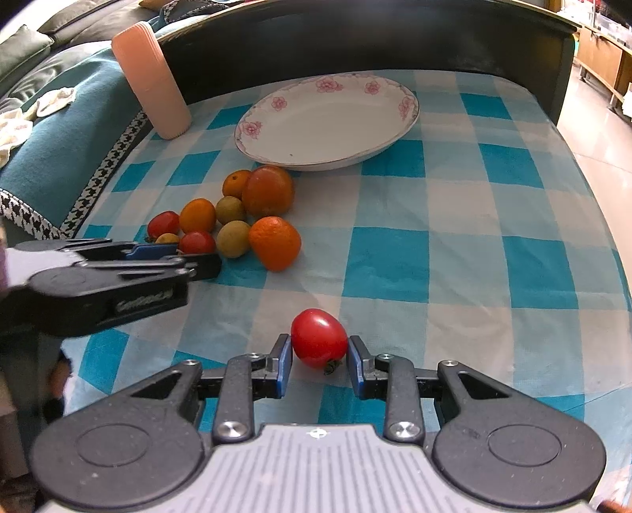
need width of the lone tomato
Report lengths in cm. A rough figure will do. Don't use digits. Answer: three centimetres
Let me know the depth of the tabletop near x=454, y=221. Report lengths in cm. A rough figure will do. Don't use digits. Answer: twenty centimetres
If I'm looking through this camera, how far away is the lone tomato (cm)? A rough figure will do. Don't use digits. Answer: thirteen centimetres
Please estimate how far the lone tomato near x=319, y=338 lies from the plate near x=277, y=148. Report lengths in cm. A rough figure will do. Don't use digits. Answer: twenty-one centimetres
How much distance separates the camera from the plate (cm)? A rough figure will do. Don't use digits. Answer: twenty-seven centimetres
How far is the ribbed pink cylinder from me, looking through this camera (cm)? A rough figure will do. Don't use digits. Answer: twenty-eight centimetres
